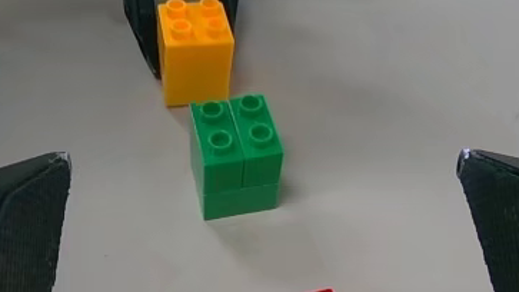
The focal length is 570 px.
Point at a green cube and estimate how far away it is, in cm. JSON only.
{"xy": [262, 143], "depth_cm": 21.3}
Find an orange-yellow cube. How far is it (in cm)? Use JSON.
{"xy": [195, 32], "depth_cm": 25.6}
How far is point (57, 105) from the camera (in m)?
0.273
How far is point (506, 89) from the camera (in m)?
0.285
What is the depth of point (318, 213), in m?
0.235
